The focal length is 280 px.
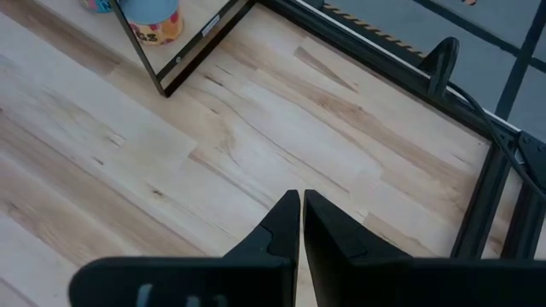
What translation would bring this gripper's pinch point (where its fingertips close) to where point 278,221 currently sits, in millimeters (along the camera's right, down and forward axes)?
(-11, 0, -33)

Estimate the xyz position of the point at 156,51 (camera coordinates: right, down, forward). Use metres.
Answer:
(-0.140, -0.117, 0.314)

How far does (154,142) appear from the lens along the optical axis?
0.328 m

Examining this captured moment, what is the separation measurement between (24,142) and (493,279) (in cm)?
42.2

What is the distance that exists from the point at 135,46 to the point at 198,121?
0.361 ft

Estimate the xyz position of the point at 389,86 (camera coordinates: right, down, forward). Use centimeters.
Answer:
(15.7, -9.5, 39.0)

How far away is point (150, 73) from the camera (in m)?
0.300

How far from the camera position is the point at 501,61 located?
1.571m

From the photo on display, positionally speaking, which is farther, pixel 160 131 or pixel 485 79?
pixel 485 79

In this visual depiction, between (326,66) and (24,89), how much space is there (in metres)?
0.383

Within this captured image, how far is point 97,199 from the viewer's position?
0.301 meters

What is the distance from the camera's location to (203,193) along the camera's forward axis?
31.6cm

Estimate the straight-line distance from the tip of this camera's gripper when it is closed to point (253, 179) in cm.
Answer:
22.2

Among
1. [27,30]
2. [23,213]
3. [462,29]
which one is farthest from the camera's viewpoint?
[462,29]

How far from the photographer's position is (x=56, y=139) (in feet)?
1.038

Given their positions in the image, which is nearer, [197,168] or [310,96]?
[197,168]

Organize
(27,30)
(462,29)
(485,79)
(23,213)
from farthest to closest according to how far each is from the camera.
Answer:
(462,29) > (485,79) > (27,30) > (23,213)

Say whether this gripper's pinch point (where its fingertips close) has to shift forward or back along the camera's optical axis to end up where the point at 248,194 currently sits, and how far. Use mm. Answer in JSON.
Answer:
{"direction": "forward", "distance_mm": 212}

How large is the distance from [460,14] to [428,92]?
1.743 m

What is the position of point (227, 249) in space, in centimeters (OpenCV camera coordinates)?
(-5.6, 10.4, 30.0)

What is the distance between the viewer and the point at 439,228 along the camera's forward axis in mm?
334

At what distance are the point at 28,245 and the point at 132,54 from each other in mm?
228

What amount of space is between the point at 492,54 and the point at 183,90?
1.901 metres

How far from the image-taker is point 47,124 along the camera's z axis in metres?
0.320

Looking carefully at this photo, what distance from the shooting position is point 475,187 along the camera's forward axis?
356mm

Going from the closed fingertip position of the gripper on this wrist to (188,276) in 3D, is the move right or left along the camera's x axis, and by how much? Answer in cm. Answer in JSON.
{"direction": "left", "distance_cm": 2.1}
